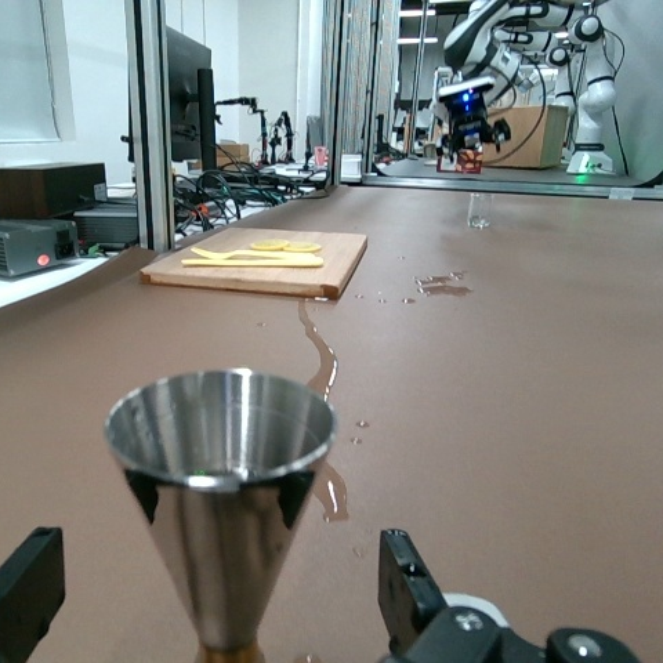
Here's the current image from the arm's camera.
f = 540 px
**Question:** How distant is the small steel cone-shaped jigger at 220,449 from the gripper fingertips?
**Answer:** 2.1 in.

